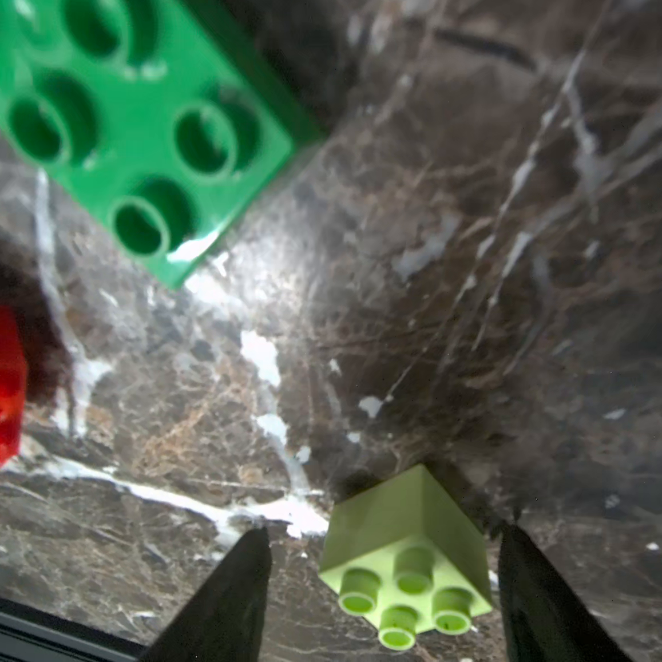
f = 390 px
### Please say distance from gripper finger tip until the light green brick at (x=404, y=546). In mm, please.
11 mm

